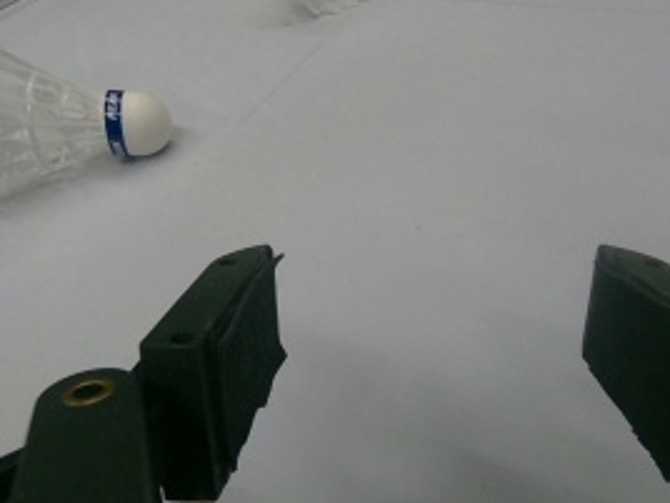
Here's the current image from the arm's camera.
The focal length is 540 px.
- What depth would a depth sensor at the camera report for the point at (416, 146), in centimetres? Roughly is fine. Number only.
= 21
- camera to the point at (663, 256) distance pls
Use centimetres. Roughly is fine. Number only.
= 15
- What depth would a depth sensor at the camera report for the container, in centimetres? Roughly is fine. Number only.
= not visible
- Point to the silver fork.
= silver fork not visible
- Do you have the shuttlecock in sight?
= yes
